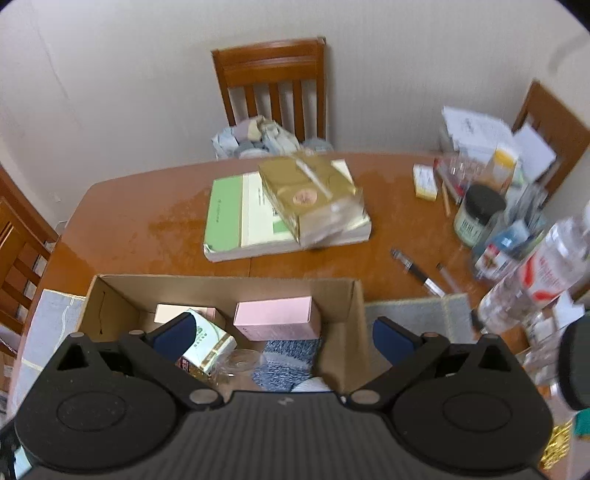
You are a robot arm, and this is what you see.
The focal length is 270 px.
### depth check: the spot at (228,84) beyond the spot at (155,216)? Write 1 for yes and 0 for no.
1

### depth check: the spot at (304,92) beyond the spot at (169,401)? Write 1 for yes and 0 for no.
1

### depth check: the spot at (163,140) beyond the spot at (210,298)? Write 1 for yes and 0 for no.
1

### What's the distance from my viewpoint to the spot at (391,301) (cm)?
32.7

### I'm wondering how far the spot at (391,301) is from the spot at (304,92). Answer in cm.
83.5

